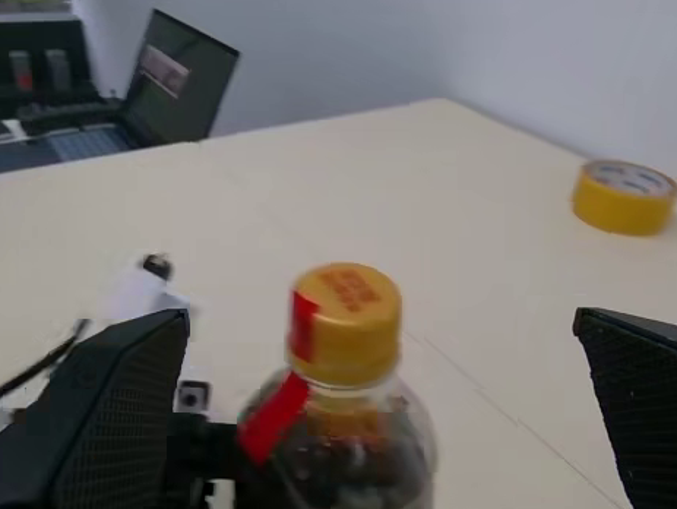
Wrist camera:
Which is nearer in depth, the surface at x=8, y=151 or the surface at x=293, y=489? surface at x=293, y=489
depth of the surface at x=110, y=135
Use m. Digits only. 1.01
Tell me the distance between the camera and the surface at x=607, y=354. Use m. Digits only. 0.09
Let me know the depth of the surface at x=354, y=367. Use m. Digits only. 0.14
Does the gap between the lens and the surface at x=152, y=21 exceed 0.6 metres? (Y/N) Y
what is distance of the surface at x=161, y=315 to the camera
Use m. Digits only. 0.09
